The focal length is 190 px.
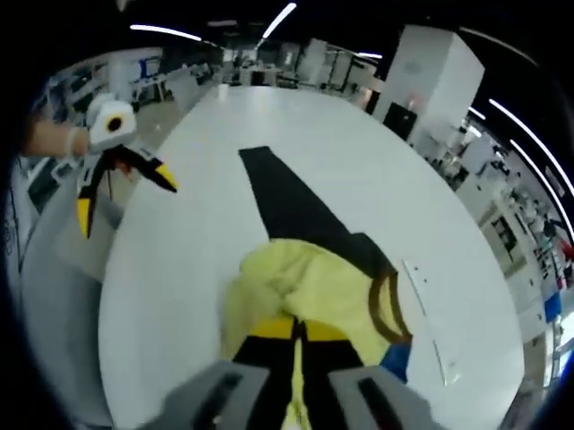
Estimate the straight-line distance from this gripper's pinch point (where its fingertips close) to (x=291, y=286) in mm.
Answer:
129

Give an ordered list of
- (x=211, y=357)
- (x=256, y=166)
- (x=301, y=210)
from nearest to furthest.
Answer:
1. (x=211, y=357)
2. (x=301, y=210)
3. (x=256, y=166)

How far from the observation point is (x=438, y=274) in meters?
0.336

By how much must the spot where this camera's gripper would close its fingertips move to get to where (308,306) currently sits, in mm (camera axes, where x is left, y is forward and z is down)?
(-5, 110, 46)

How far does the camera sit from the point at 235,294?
0.231m

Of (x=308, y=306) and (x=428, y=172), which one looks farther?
(x=428, y=172)

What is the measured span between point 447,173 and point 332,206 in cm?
281.5

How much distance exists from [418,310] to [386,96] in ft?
10.229

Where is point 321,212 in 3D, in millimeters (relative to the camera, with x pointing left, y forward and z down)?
(-51, 372, -36)

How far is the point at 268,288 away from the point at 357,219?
0.241 m

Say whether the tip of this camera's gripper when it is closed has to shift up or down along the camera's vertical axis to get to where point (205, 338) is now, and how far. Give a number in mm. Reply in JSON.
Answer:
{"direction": "down", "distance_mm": 84}

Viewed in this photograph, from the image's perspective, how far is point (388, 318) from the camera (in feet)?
0.830

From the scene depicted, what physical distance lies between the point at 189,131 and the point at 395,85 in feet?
9.586

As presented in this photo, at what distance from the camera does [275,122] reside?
65.1 centimetres

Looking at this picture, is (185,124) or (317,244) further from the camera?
(185,124)

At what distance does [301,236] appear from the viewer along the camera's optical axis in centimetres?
32.3

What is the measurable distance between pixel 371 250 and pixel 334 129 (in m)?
0.625

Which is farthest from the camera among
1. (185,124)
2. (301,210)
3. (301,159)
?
(185,124)

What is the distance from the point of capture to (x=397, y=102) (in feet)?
6.433

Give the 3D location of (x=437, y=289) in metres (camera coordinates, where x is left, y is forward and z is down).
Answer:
(-0.305, 0.310, 0.127)

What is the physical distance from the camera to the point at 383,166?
1.936 feet

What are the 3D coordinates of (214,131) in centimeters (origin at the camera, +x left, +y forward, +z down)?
(27.6, 53.3, -34.0)

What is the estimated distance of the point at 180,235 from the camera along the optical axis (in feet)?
0.921

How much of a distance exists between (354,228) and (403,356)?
25.8 cm

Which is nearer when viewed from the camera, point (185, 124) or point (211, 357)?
point (211, 357)

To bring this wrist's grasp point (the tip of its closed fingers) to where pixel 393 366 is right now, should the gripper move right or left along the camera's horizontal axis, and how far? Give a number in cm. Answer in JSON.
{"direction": "right", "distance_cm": 13.5}

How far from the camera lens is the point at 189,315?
208 millimetres
